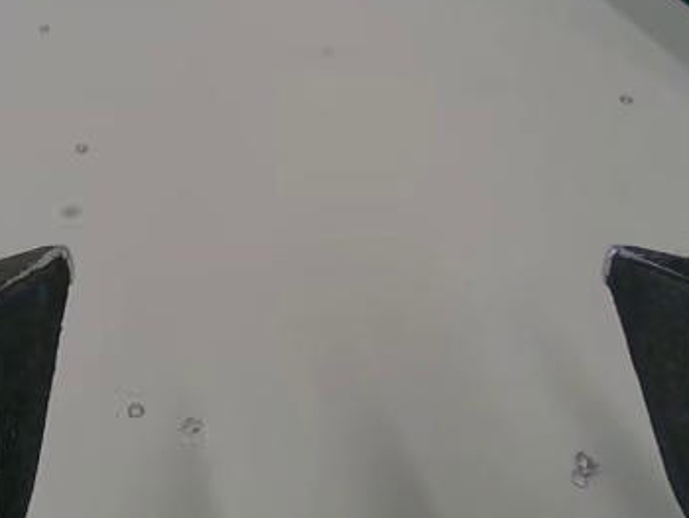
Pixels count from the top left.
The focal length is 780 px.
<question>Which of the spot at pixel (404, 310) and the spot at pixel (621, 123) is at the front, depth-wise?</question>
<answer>the spot at pixel (404, 310)</answer>
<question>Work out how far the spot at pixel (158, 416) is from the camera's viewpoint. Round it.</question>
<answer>6 in</answer>
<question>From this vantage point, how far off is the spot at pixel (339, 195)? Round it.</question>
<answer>8 in</answer>
